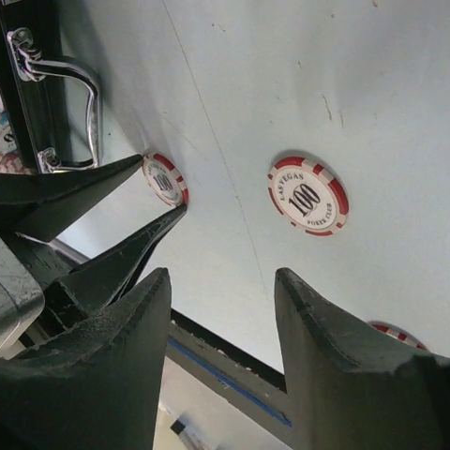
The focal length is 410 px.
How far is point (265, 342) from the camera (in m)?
0.310
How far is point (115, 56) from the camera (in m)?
0.215
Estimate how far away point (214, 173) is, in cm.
21.8
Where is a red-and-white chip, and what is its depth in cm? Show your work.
Pixel: (306, 191)
Edges: (276, 163), (341, 228)
Size in the image = sqrt((341 - 276)^2 + (228 - 163)^2) = 92 px
Real size ≈ 4.0 cm
Distance from the camera = focal length * real size / size in the image = 410 * 4.0 / 92 = 17.8 cm
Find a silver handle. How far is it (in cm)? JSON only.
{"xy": [36, 67], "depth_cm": 21.9}
